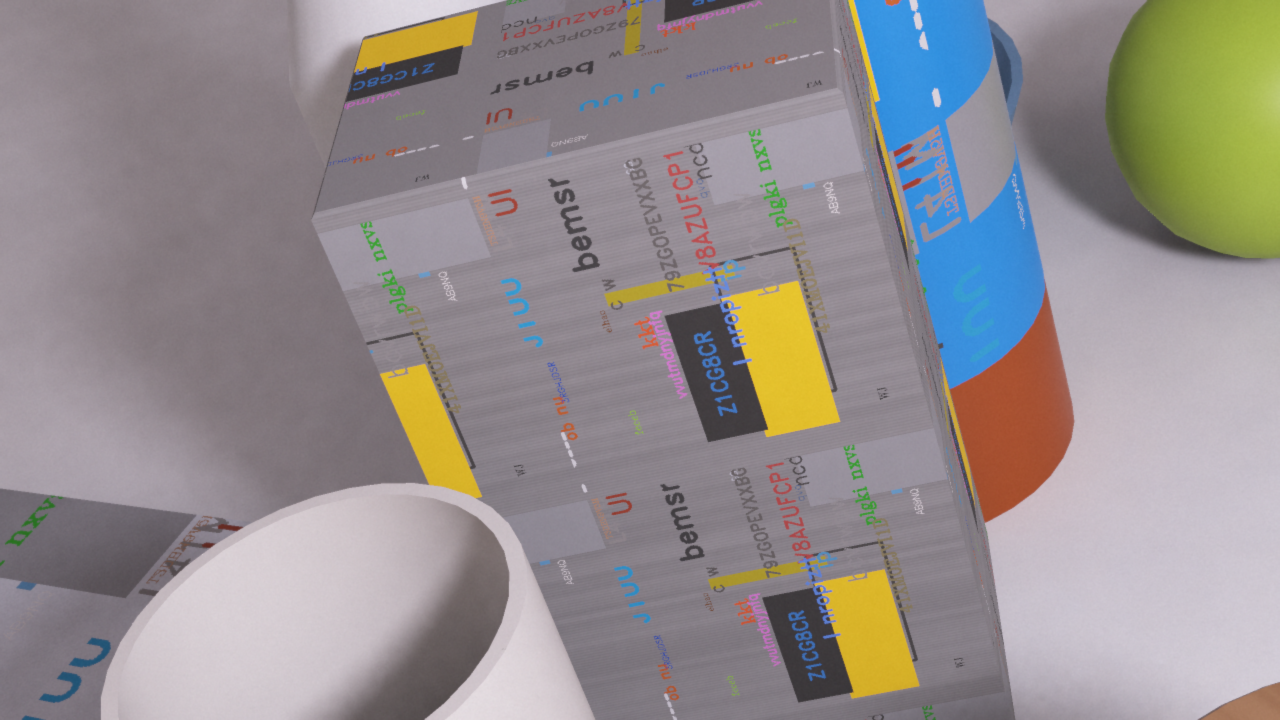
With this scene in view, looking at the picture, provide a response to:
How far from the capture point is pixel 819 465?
0.405 meters

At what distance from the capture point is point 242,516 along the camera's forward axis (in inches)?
23.31

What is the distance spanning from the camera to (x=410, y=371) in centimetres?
39.5

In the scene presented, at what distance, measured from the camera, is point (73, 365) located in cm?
68.4

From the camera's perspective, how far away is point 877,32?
43.3 centimetres

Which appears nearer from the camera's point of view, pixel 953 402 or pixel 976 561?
pixel 976 561

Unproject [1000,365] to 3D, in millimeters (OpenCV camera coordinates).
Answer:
(80, 1, 486)

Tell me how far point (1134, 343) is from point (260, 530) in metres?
0.246

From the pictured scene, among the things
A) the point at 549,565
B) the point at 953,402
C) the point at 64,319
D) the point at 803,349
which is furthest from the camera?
the point at 64,319

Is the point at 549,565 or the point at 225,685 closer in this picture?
the point at 225,685

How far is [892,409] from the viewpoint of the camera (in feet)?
1.303

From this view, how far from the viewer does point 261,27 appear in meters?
0.853

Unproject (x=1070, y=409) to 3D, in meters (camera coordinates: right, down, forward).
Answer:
(0.102, 0.012, 0.521)

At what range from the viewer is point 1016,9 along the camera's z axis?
0.693 meters

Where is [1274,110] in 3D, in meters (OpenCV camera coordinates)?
(0.146, -0.058, 0.505)

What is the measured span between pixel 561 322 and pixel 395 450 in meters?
0.217

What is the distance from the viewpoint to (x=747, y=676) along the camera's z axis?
17.22 inches

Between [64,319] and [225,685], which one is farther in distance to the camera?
[64,319]

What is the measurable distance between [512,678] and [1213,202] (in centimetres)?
25.1

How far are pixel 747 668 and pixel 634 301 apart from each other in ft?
0.299

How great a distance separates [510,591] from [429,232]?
0.066 m

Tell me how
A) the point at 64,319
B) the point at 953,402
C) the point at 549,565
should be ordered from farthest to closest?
1. the point at 64,319
2. the point at 953,402
3. the point at 549,565

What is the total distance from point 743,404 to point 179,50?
51.8 cm
